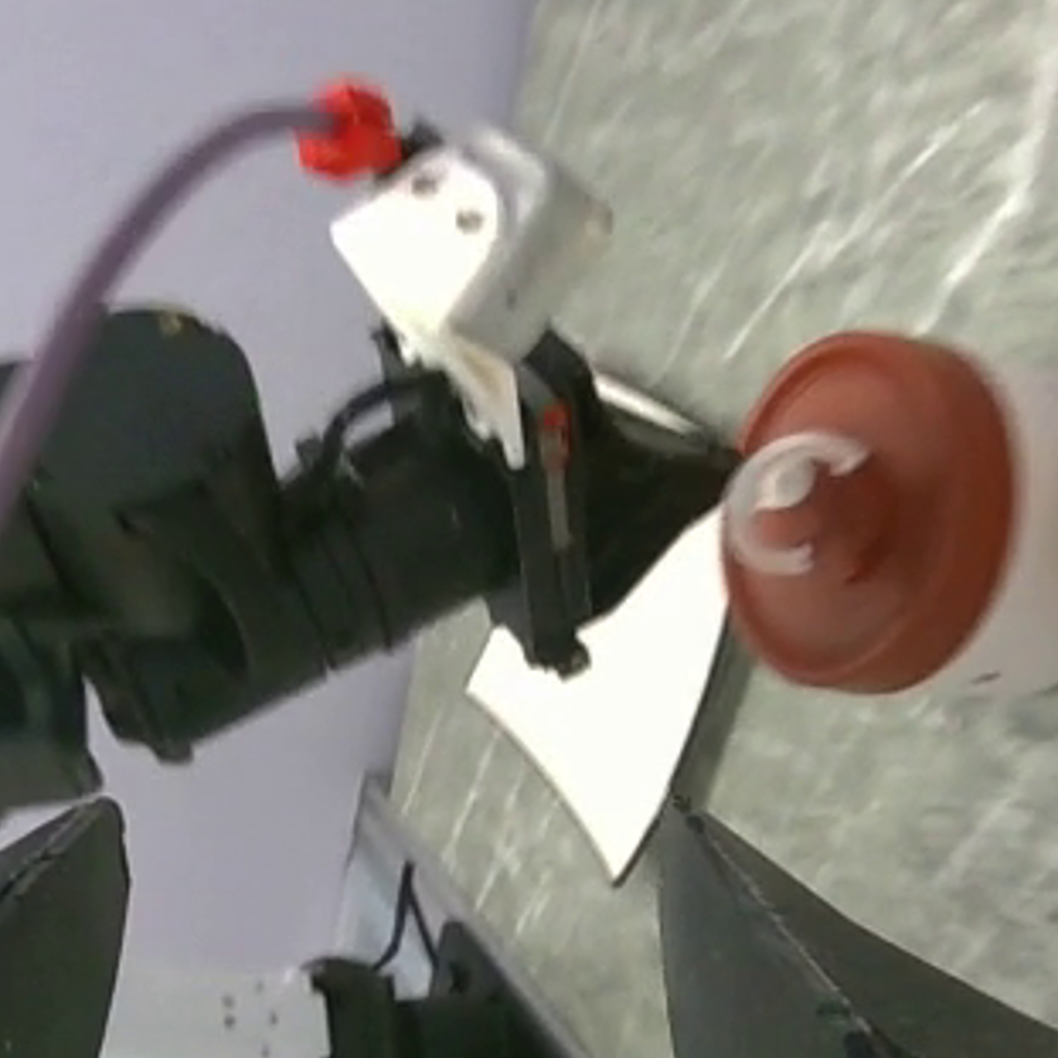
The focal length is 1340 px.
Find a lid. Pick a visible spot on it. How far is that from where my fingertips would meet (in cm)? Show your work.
Where the fingertips would meet: at (385, 828), depth ≈ 14.9 cm
Lid: at (865, 542), depth ≈ 40.6 cm
Forward = object depth - fingertip depth = 40.6 - 14.9 = 25.7 cm
Right of the fingertips ≈ 13.7 cm
Down from the fingertips ≈ -5.5 cm
Distance = √(forward² + right² + down²) = √(25.7² + 13.7² + (-5.5)²) = 29.6 cm
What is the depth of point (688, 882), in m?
0.126
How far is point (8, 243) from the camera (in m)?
0.822
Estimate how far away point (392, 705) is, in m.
1.023
